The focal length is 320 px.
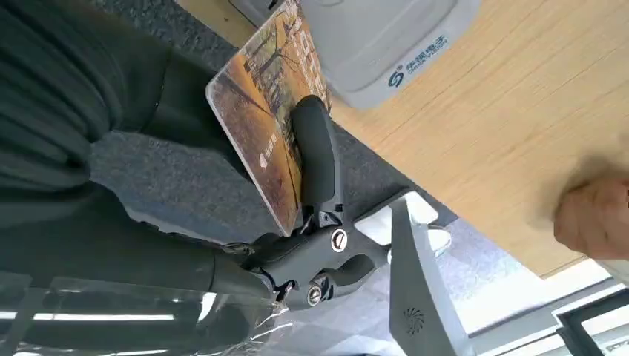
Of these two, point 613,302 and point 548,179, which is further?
point 613,302

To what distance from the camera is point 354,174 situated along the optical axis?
130.7cm

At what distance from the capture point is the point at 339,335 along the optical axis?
8.659 ft

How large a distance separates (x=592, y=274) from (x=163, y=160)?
310.7cm

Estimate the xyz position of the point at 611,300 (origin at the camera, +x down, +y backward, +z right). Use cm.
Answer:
(101.2, -268.8, 250.3)

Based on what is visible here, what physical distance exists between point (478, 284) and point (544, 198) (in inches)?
89.69

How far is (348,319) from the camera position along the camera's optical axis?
95.71 inches

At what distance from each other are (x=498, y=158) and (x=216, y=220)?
51.74 inches

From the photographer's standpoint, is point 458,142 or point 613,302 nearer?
point 458,142

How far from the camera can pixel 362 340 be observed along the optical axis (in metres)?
2.81

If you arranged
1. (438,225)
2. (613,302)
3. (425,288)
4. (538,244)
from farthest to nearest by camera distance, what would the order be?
1. (613,302)
2. (438,225)
3. (425,288)
4. (538,244)

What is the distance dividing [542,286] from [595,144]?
2813 millimetres

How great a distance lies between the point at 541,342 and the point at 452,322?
2.56 metres

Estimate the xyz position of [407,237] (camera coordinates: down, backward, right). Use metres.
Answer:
(0.236, -1.319, 0.380)

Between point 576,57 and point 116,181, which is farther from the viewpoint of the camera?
point 116,181

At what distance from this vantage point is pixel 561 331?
2.79 m

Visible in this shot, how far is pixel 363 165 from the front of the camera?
1273mm

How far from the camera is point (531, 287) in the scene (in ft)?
8.08

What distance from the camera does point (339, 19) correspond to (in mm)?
166

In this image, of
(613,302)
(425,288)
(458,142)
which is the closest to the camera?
(458,142)

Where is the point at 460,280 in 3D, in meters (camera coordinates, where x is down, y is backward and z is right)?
(0.692, -2.194, 1.003)

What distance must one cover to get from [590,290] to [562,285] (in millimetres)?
316

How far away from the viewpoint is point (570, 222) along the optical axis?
325 mm
